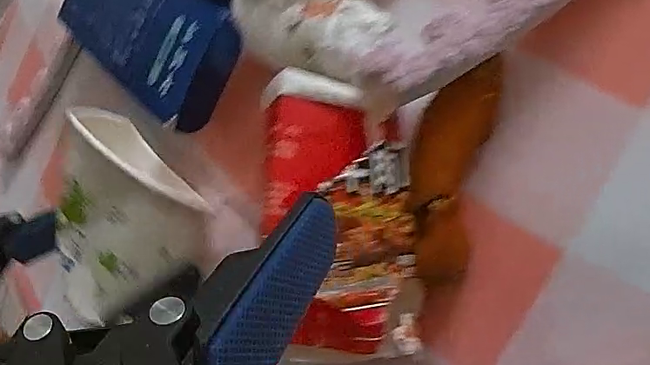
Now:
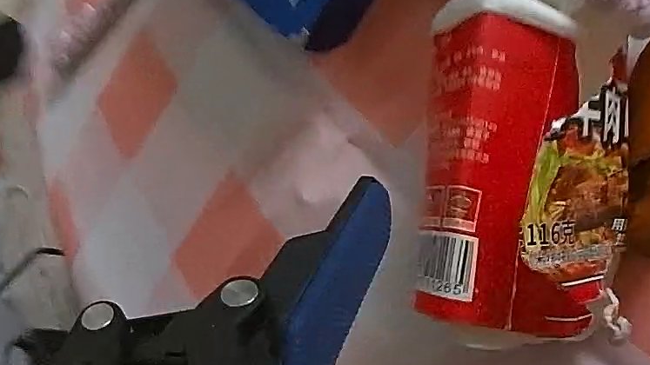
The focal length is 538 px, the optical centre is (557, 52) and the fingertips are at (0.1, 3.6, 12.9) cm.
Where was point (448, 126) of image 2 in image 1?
[265, 188]
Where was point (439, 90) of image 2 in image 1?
[264, 159]
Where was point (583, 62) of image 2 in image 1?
[370, 126]
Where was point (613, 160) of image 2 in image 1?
[390, 207]
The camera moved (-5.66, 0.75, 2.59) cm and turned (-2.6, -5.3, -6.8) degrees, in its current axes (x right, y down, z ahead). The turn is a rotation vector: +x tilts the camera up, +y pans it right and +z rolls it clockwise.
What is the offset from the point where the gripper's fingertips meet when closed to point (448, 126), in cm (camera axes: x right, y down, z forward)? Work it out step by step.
Match in image 1: (265, 188)
Lens distortion: too large to triangulate
Depth by eye ≈ 13.6 cm
Right of the camera = (x - centre x) · depth / focal length = (448 - 557) · 13.6 / 538 = -2.8 cm
Down from the camera = (y - centre y) · depth / focal length = (126 - 52) · 13.6 / 538 = 1.9 cm
Offset = (right, down, depth) - fingertips = (-2.8, 1.9, 13.6) - (0.1, 3.6, 12.9) = (-2.9, -1.7, 0.7) cm
Would closing now pinch that exact spot? maybe
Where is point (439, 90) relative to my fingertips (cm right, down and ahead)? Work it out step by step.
Match in image 1: (264, 159)
Lens distortion: too large to triangulate
Depth by eye ≈ 14.7 cm
Right of the camera = (x - centre x) · depth / focal length = (439 - 557) · 14.7 / 538 = -3.2 cm
Down from the camera = (y - centre y) · depth / focal length = (90 - 52) · 14.7 / 538 = 1.0 cm
Offset = (right, down, depth) - fingertips = (-3.2, 1.0, 14.7) - (0.1, 3.6, 12.9) = (-3.3, -2.6, 1.8) cm
Would closing now pinch that exact spot? no
